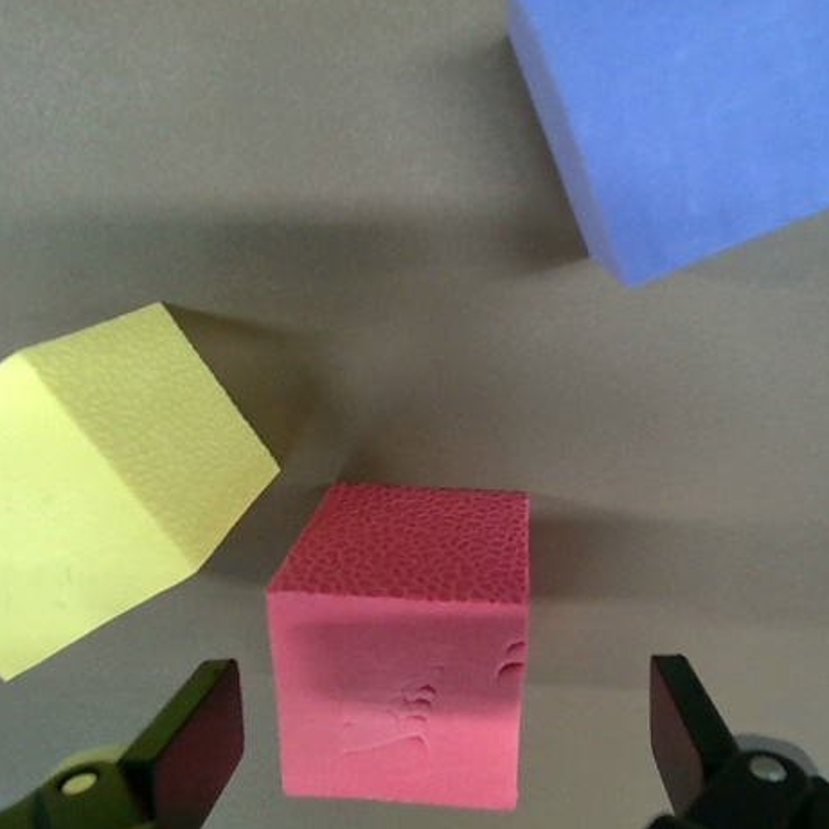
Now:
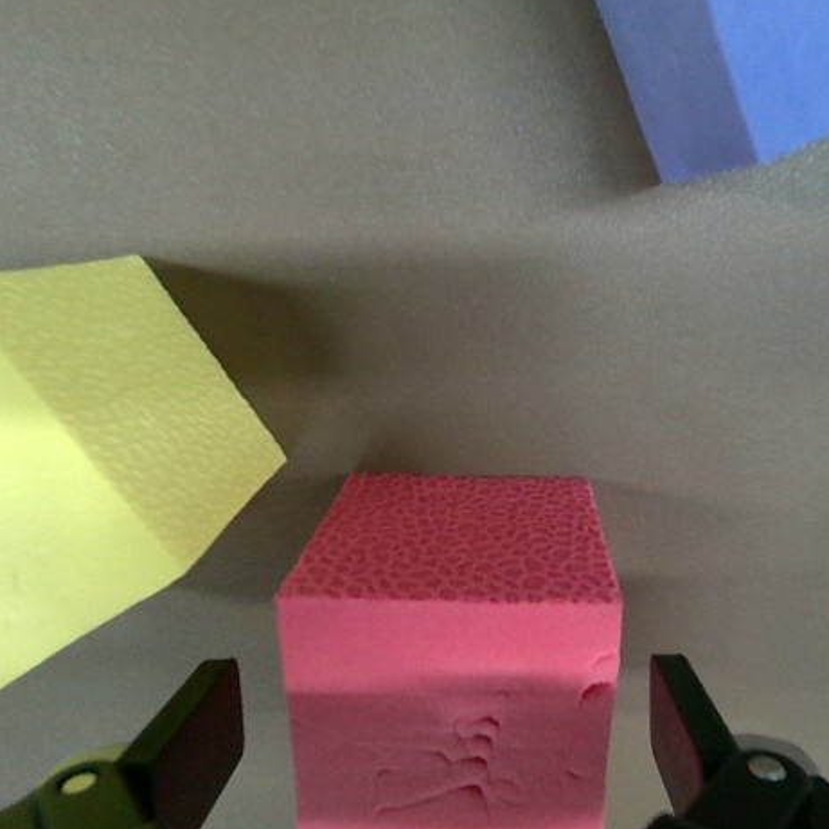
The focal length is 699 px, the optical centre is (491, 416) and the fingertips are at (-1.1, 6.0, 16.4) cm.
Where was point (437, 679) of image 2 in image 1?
[388, 656]
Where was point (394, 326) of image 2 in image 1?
[369, 364]
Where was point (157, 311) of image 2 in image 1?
[175, 352]
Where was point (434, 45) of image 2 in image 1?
[402, 140]
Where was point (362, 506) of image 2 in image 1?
[339, 514]
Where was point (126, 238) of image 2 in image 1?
[150, 287]
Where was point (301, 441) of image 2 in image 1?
[292, 454]
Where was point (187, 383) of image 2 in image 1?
[199, 412]
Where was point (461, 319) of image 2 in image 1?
[423, 360]
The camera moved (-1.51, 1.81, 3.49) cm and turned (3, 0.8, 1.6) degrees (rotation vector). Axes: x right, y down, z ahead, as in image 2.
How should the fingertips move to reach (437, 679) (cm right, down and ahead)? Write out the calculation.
Same point in image 1: (388, 656)
Lens distortion: small
With the camera's turn undone = (388, 656) rotated by (-3, -0.8, -1.6) degrees = (383, 701)
Disparity in x = 383 - 437 = -54 px
Pixels from centre = 383 - 491 = -108 px
Depth = (focal length · move right - pixels from centre · move ahead) / disparity = (699 · (-1.51) - (-108) · 3.49) / (-54) = (-1055.49 - (-376.92)) / (-54) = -678.57 / (-54) = 12.6 cm
Right of the camera = (x - centre x) · depth / focal length = (437 - 491) · 12.6 / 699 = -1.0 cm
Down from the camera = (y - centre y) · depth / focal length = (679 - 416) · 12.6 / 699 = 4.7 cm
From the fingertips = (right, down, depth) - fingertips = (-1.0, 4.7, 12.6) - (-1.1, 6.0, 16.4) = (0.1, -1.3, -3.8) cm
Between the fingers? maybe
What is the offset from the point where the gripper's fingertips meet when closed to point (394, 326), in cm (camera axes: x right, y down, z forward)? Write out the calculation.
Same point in image 1: (369, 364)
Lens distortion: small
With the camera's turn undone = (369, 364) rotated by (-3, -0.8, -1.6) degrees = (358, 404)
Disparity in y = 404 - 326 = 78 px
Pixels from centre = 404 - 416 = -12 px
Depth = (focal length · move down - pixels from centre · move ahead) / disparity = (699 · 1.81 - (-12) · 3.49) / 78 = (1265.19 - (-41.88)) / 78 = 1307.07 / 78 = 16.8 cm
Right of the camera = (x - centre x) · depth / focal length = (394 - 491) · 16.8 / 699 = -2.3 cm
Down from the camera = (y - centre y) · depth / focal length = (326 - 416) · 16.8 / 699 = -2.2 cm
From the fingertips = (right, down, depth) - fingertips = (-2.3, -2.2, 16.8) - (-1.1, 6.0, 16.4) = (-1.2, -8.2, 0.4) cm
Between the fingers? no
